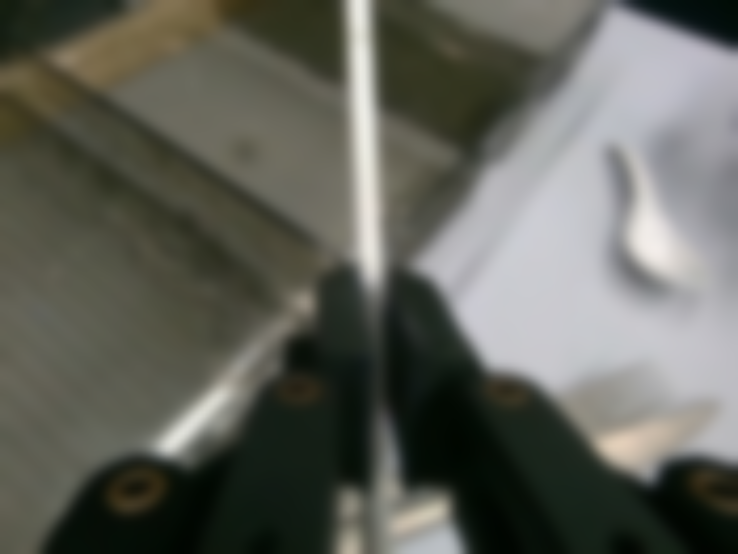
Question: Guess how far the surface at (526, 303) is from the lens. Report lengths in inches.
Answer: Approximately 11.0 in.

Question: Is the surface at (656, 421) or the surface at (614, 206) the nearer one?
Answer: The surface at (656, 421).

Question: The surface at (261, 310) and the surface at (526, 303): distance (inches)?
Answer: Approximately 5.6 in.

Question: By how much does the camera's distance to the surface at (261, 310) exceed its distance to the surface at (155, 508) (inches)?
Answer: Approximately 7.7 in.

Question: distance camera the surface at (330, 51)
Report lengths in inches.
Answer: Approximately 13.0 in.

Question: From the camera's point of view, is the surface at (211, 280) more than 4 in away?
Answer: Yes.

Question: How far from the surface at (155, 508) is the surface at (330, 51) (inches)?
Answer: Approximately 13.0 in.

